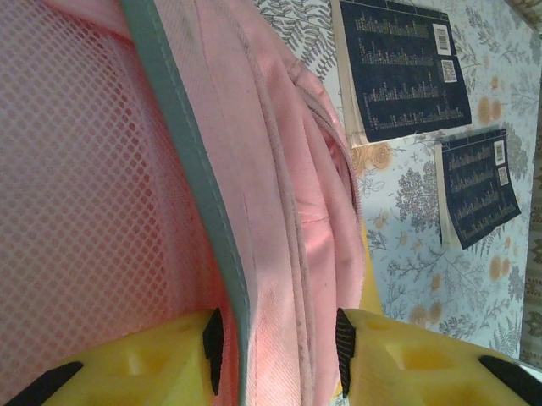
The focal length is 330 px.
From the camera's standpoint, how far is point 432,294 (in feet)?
1.307

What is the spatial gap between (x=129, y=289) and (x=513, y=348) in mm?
695

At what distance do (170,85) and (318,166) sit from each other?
94mm

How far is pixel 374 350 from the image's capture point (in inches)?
2.64

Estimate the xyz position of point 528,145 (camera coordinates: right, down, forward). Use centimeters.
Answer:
(43.8, -9.9, 56.2)

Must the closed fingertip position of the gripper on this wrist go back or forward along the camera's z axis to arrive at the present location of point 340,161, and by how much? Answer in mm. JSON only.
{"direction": "forward", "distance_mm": 85}

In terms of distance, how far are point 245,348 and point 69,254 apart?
5.2 cm

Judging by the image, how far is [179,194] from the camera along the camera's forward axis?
97 mm

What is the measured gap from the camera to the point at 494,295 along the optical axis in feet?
1.663

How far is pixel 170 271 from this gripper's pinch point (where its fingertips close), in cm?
3.5

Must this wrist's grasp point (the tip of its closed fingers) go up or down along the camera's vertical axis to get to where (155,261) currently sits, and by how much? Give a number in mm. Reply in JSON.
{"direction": "up", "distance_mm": 18}

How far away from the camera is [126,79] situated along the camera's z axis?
9.2 cm

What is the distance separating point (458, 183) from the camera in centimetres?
40.4

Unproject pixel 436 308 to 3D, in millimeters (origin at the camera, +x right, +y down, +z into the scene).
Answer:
(201, 130, 405)

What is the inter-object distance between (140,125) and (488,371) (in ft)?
0.321

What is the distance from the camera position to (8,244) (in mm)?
81

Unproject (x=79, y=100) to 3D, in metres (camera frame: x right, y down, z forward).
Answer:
(-0.052, -0.028, 0.088)

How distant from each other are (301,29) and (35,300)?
0.840 feet

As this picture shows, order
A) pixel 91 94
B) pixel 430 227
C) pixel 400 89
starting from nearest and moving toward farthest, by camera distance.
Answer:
pixel 91 94
pixel 400 89
pixel 430 227

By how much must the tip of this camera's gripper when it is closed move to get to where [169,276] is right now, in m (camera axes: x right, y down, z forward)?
(-0.032, -0.013, 0.002)

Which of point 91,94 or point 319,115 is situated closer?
point 91,94

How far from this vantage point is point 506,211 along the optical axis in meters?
0.464

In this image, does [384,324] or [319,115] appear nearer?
[384,324]

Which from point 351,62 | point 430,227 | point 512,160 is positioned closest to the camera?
point 351,62

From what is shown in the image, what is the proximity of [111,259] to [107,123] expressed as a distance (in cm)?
3.7

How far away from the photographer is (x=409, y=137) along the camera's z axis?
35.5 centimetres

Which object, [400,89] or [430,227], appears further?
[430,227]
